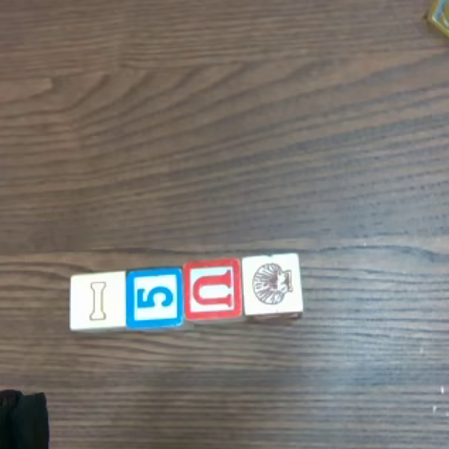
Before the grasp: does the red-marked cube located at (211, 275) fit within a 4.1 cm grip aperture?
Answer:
Yes.
